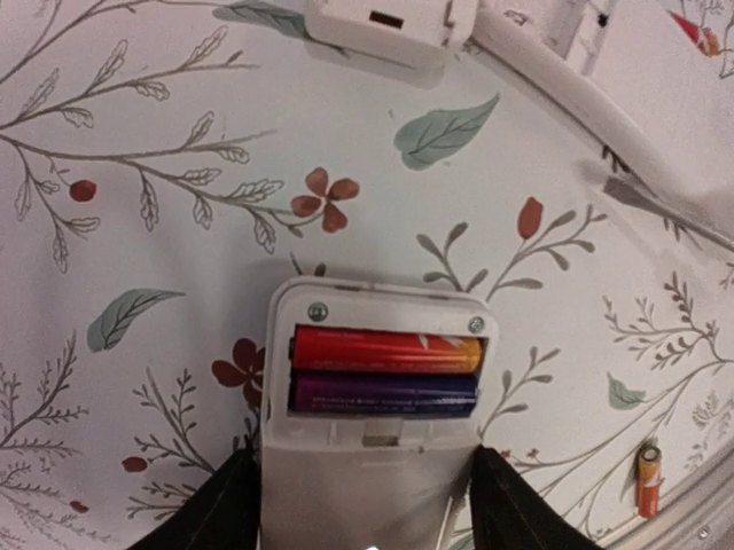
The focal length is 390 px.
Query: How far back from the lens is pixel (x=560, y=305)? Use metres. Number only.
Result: 0.104
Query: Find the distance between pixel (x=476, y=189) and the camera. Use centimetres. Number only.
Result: 9.4
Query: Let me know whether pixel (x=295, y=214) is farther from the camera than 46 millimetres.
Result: Yes.
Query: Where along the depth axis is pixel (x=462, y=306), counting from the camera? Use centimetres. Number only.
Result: 8.7
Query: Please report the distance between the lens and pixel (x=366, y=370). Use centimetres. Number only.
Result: 8.2
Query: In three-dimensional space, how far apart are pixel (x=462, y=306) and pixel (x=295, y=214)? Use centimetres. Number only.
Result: 4.4
